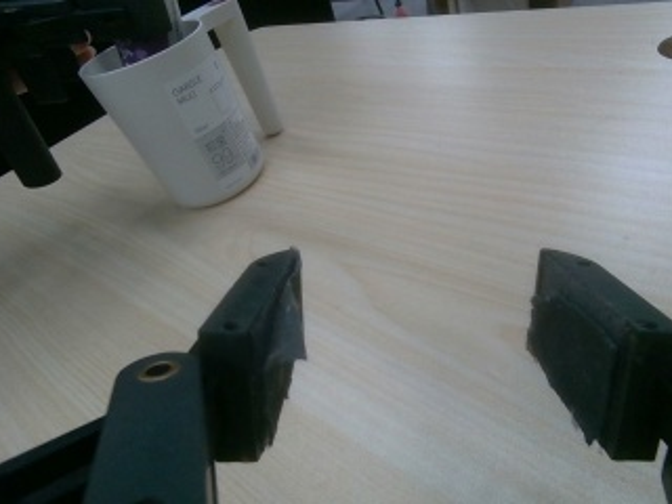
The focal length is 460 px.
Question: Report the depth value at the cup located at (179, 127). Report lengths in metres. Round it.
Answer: Close to 0.27 metres.

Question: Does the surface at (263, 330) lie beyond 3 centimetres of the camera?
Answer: Yes

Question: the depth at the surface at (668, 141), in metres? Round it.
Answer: The surface at (668, 141) sits about 0.22 metres away.

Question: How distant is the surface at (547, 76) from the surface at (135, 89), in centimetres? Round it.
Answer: Roughly 26 centimetres.

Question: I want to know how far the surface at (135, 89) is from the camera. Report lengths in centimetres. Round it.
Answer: Estimated at 25 centimetres.

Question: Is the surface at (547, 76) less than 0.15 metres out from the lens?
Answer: No

